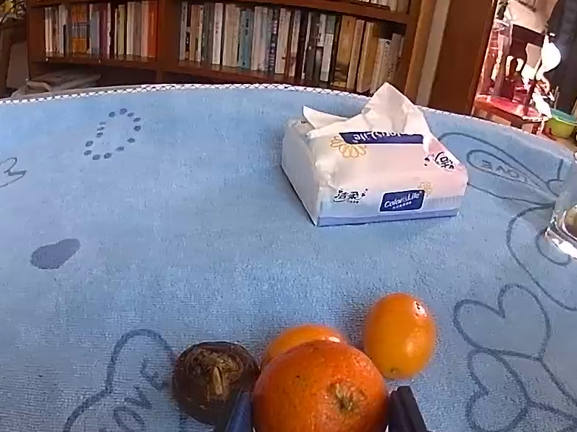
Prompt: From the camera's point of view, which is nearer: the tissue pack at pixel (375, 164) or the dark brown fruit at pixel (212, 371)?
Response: dark brown fruit

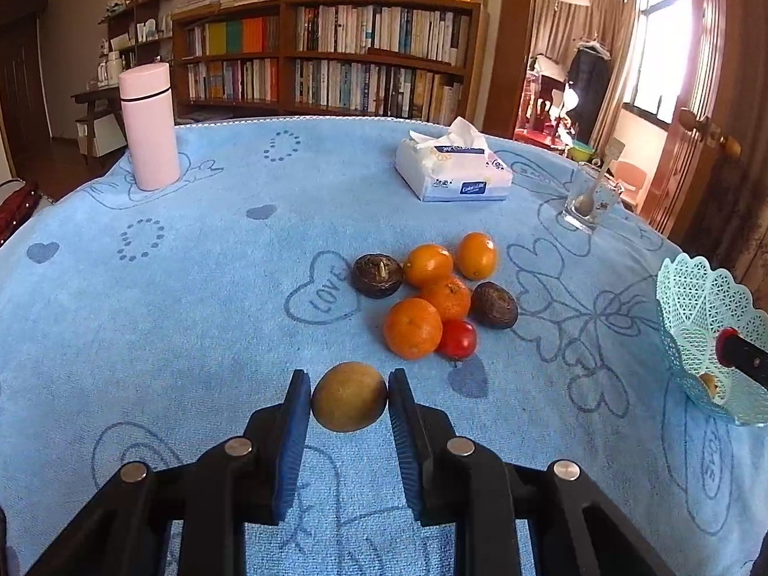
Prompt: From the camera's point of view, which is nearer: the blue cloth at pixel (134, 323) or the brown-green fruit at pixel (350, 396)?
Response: brown-green fruit

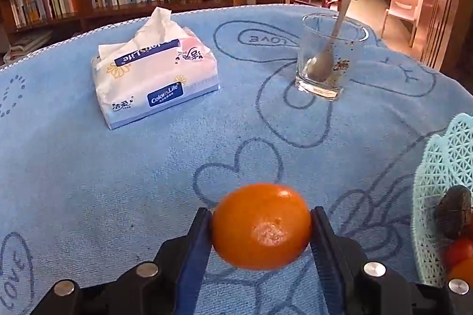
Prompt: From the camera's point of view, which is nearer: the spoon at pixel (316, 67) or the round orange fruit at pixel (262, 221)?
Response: round orange fruit

